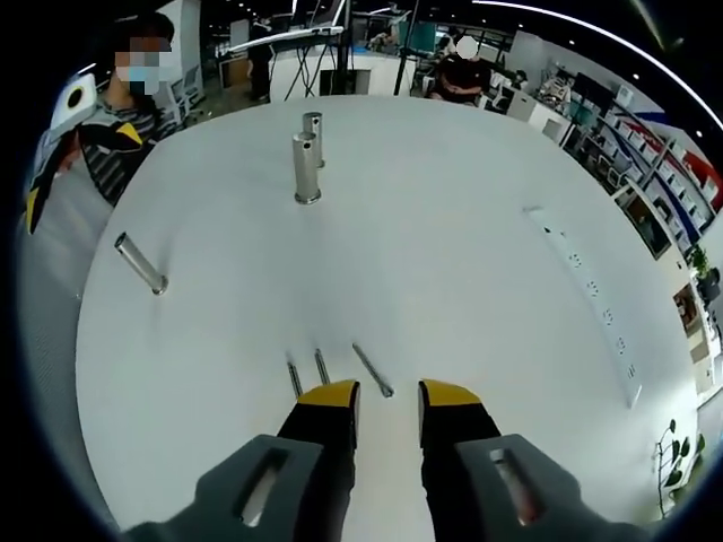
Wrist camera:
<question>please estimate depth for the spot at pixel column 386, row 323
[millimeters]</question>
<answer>158 mm</answer>
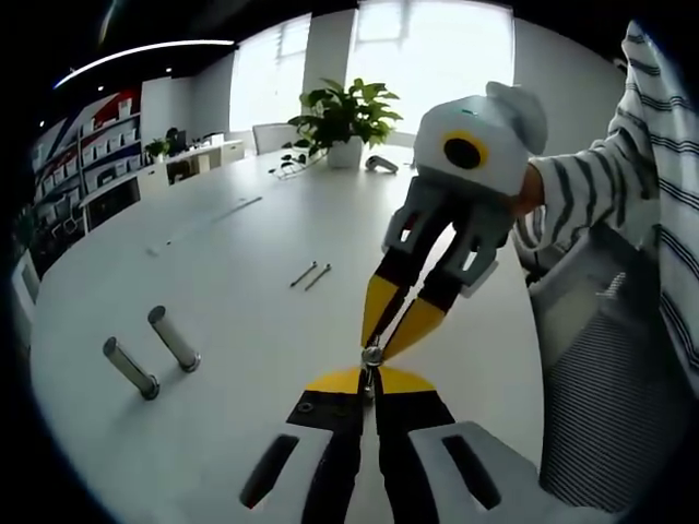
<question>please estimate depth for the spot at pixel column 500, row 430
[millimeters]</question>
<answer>130 mm</answer>
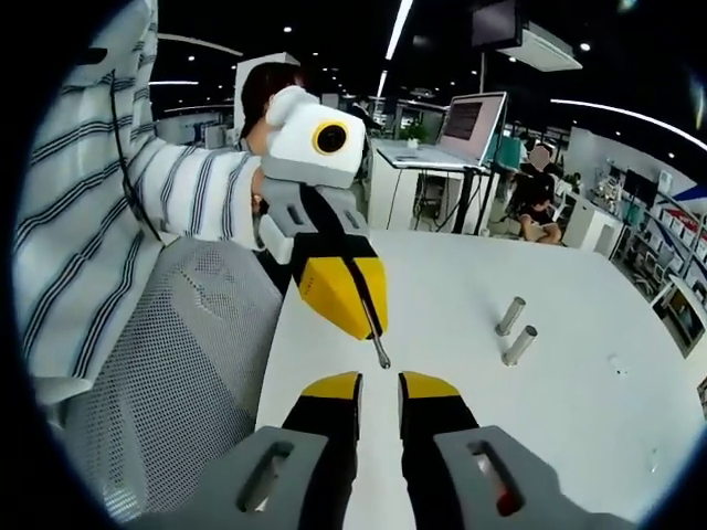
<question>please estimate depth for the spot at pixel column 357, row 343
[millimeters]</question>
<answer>290 mm</answer>
